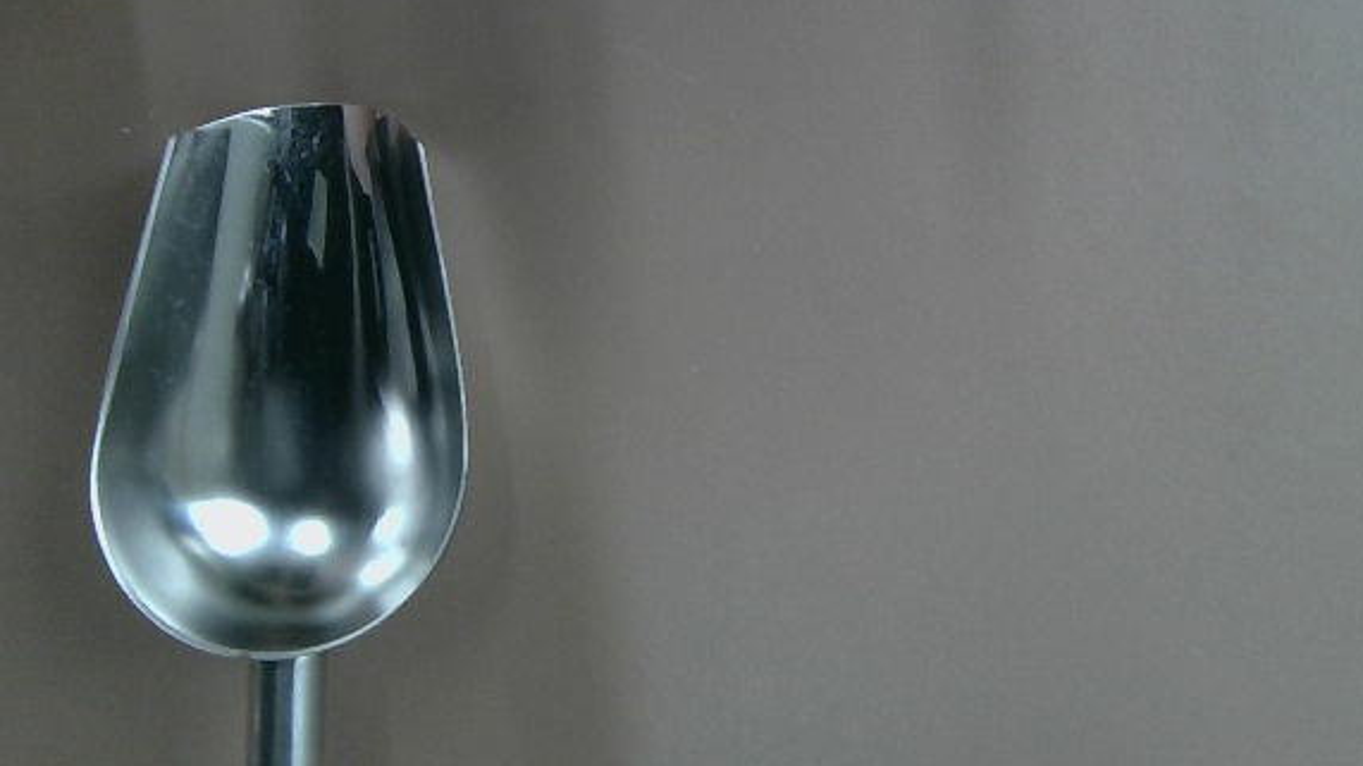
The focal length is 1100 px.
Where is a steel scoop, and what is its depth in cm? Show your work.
Pixel: (275, 416)
Opposite edges: (95, 446), (456, 517)
Span in the image = √((456 − 95)² + (517 − 446)²) = 368 px
Actual span ≈ 9.7 cm
Depth = focal length × actual span / span in the image = 1100 × 9.7 / 368 = 29.0 cm
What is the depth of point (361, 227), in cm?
30.9
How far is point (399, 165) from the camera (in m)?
0.31
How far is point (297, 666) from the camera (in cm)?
29.3
